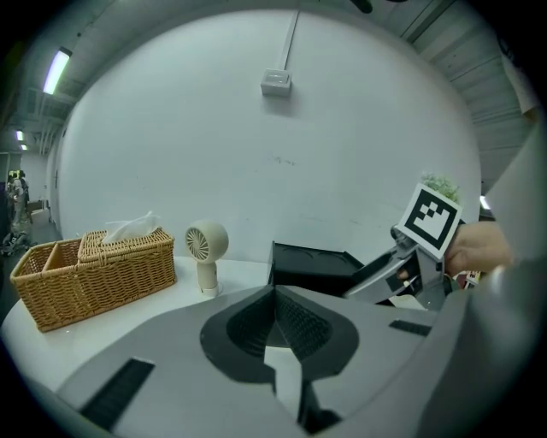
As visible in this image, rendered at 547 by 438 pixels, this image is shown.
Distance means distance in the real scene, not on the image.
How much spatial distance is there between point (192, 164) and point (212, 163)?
2.90 inches

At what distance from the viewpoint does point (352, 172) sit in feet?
1.17

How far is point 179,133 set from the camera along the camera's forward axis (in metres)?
0.34

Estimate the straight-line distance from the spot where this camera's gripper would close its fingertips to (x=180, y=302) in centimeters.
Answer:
21.8

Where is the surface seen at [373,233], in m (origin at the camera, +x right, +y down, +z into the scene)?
(0.352, 0.043, 0.387)

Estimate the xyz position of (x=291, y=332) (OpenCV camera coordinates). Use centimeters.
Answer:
(1.4, 8.2, 7.7)

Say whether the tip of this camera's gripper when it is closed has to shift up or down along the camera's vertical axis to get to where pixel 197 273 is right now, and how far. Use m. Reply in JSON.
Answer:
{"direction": "down", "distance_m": 0.044}

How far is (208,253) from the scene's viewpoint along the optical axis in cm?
18.0

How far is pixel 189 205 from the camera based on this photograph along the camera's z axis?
0.39 metres

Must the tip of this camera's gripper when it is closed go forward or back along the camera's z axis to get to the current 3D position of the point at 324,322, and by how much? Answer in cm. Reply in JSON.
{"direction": "back", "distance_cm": 5.5}

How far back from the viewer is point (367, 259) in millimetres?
404

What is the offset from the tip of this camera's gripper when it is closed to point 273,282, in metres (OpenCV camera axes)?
(-0.006, 0.074, 0.140)

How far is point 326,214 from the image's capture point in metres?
0.38

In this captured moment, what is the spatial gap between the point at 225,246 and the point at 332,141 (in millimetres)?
413

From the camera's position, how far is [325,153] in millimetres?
349

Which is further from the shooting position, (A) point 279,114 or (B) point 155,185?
(B) point 155,185

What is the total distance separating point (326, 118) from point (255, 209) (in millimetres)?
371

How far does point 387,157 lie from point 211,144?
1.970 ft

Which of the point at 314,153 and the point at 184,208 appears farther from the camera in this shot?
the point at 184,208

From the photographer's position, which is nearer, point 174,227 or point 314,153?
point 314,153

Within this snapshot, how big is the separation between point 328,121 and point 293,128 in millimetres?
120

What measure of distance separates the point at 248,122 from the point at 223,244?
36.8cm

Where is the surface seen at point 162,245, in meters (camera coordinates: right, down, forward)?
(-0.207, 0.047, 0.197)

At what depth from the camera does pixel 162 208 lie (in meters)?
0.39

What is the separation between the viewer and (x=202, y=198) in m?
0.38
